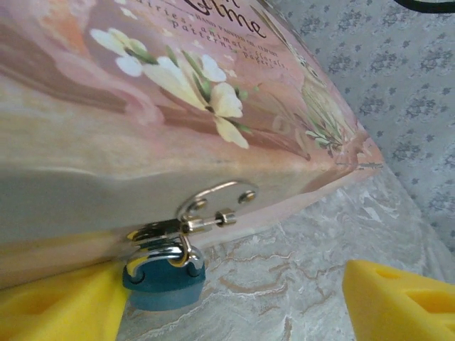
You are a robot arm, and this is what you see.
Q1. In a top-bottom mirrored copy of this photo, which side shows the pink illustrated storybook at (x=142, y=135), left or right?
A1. Left.

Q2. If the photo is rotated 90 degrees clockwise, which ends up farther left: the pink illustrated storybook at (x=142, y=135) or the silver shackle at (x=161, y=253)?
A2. The silver shackle.

